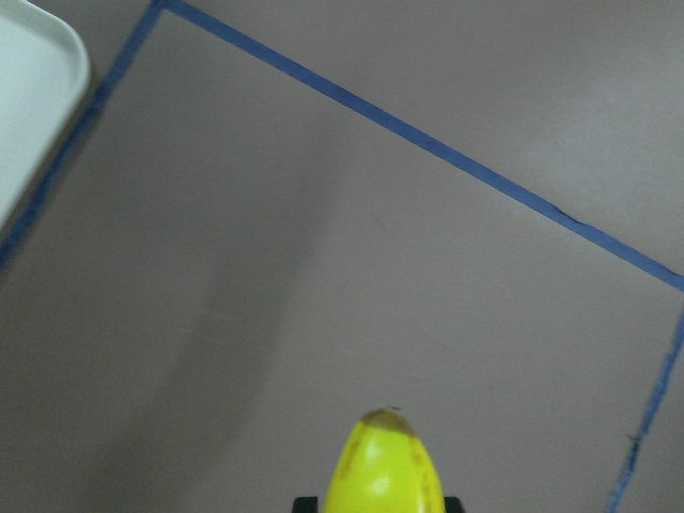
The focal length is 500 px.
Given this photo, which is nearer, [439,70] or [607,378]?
[607,378]

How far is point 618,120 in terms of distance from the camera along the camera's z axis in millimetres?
337

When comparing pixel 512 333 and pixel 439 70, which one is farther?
pixel 439 70

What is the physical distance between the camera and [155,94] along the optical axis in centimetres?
32.8

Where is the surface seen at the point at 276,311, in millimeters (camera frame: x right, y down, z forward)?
(-42, 33, 314)

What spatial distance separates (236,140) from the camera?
32.7 centimetres

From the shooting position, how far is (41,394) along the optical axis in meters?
0.302

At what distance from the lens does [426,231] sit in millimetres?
323

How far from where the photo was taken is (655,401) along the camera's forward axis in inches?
12.32

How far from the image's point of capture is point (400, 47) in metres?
0.339

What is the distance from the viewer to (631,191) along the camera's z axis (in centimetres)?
33.0

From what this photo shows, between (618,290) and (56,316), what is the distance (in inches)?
14.04

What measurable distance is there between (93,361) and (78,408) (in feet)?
0.096

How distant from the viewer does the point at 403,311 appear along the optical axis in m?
0.316

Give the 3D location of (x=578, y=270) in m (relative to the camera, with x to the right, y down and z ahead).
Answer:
(0.153, 0.008, 0.322)

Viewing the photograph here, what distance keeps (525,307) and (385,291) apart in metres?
0.090

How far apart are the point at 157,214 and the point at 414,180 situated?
16.7 cm

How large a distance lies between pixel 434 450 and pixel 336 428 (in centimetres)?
6.2

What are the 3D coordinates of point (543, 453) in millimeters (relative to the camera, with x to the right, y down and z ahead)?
(124, 120, 307)

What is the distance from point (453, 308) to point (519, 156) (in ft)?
0.365
